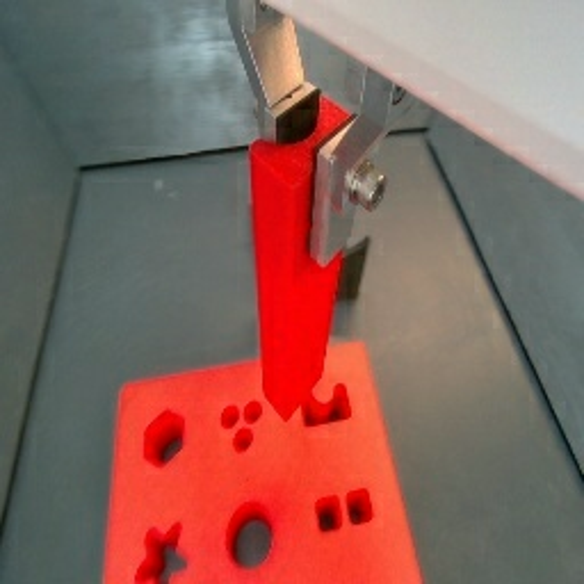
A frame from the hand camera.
the surface at (206, 516) compared to the surface at (231, 211), nearer	The surface at (206, 516).
the surface at (206, 286) camera range	0.437 m.
depth at the surface at (80, 62)	0.469 m.
distance camera to the surface at (181, 254)	0.461 m.
the surface at (480, 281) distance to camera	0.442 m.
the surface at (211, 62) distance from viewpoint	0.506 m.
